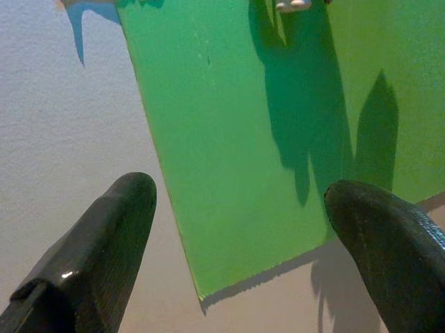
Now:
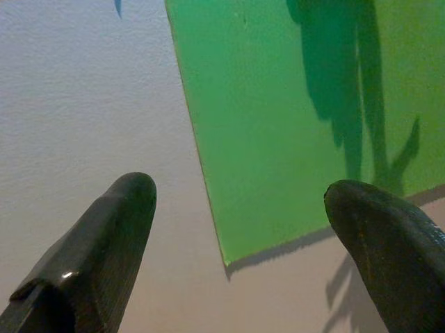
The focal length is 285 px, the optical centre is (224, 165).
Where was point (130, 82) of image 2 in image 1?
[92, 123]
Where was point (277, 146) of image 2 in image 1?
[247, 179]
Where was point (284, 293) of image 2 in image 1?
[261, 323]
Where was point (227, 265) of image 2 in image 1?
[201, 300]
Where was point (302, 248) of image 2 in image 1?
[278, 277]
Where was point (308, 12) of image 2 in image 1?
[271, 50]
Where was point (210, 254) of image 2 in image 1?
[182, 291]
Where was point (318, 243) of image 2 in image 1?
[293, 271]
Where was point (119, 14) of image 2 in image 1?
[80, 56]
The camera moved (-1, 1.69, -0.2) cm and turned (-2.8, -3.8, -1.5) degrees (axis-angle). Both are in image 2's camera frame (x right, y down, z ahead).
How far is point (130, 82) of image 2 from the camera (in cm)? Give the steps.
Same point in image 1: (92, 123)
Lens distortion: small
Corrected for the turn = (92, 123) rotated by (2.8, 3.8, 1.5) degrees = (115, 107)
Shift in y = 107 - 82 = 25 px
Pixels from centre = 107 - 165 = -58 px
Depth = (focal length · move down - pixels from centre · move ahead) / shift = (285 · 1.69 - (-58) · (-0.2)) / 25 = (481.65 - 11.6) / 25 = 470.05 / 25 = 18.8 cm
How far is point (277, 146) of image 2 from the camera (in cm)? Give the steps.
Same point in image 1: (247, 179)
Lens distortion: small
Corrected for the turn = (247, 179) rotated by (2.8, 3.8, 1.5) degrees = (266, 166)
Shift in y = 166 - 146 = 20 px
Pixels from centre = 166 - 165 = 1 px
Depth = (focal length · move down - pixels from centre · move ahead) / shift = (285 · 1.69 - 1 · (-0.2)) / 20 = (481.65 - (-0.2)) / 20 = 481.85 / 20 = 24.1 cm
